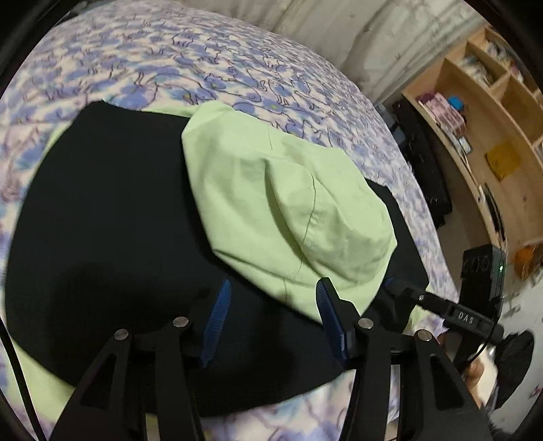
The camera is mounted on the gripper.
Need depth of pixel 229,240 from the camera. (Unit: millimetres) Roughly 140 millimetres.
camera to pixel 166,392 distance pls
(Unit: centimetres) I'd estimate 4.1 centimetres.
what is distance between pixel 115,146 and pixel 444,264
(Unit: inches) It's about 34.9 inches.
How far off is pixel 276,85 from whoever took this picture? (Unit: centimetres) Estimated at 39.1 centimetres.
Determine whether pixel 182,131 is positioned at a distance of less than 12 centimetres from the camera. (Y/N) N
